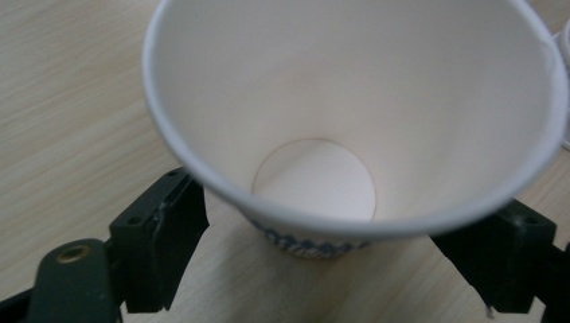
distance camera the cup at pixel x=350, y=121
114 mm
